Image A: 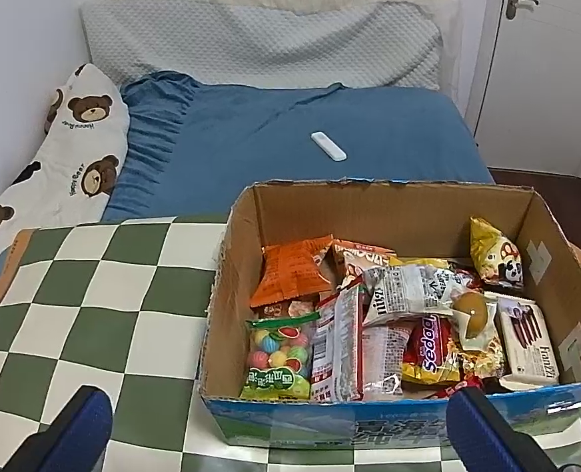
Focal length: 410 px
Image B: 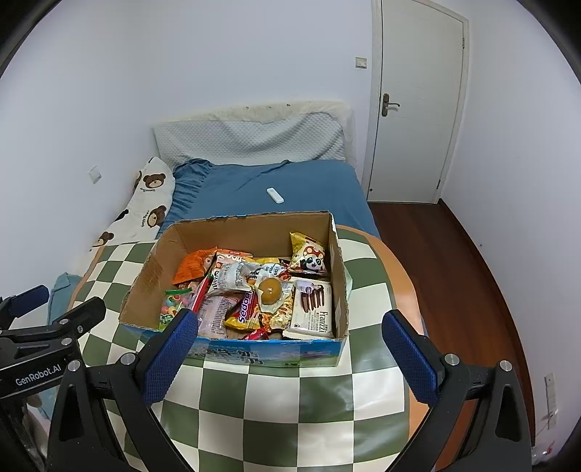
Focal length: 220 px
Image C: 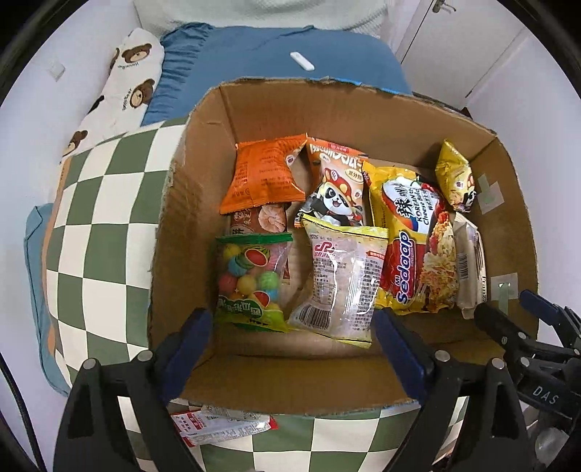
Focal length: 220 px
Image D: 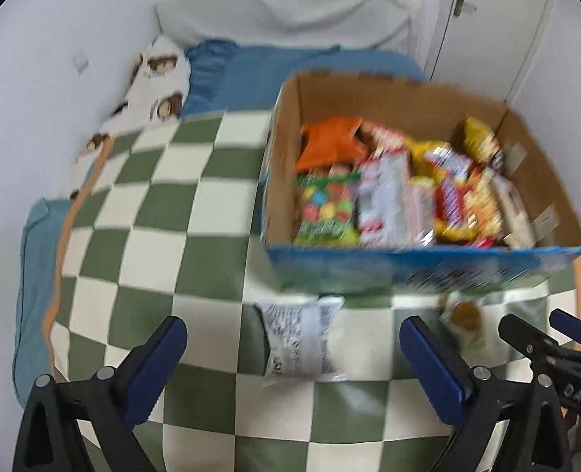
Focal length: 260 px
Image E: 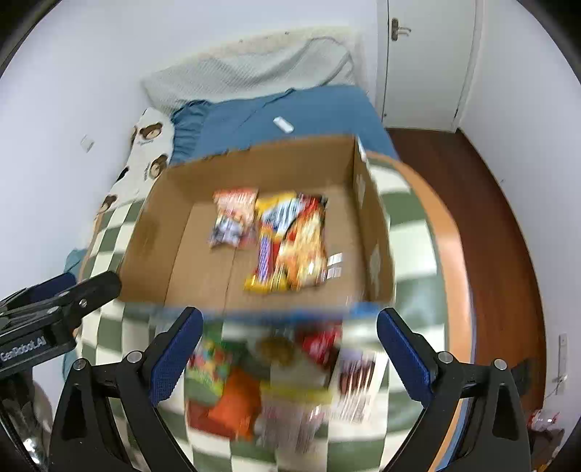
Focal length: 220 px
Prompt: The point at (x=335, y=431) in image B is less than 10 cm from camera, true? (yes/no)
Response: No

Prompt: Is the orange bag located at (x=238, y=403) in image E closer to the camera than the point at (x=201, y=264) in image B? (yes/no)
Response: Yes

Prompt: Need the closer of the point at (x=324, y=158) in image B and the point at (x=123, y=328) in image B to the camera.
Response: The point at (x=123, y=328) in image B

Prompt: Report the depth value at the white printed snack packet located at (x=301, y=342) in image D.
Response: 23.6 cm

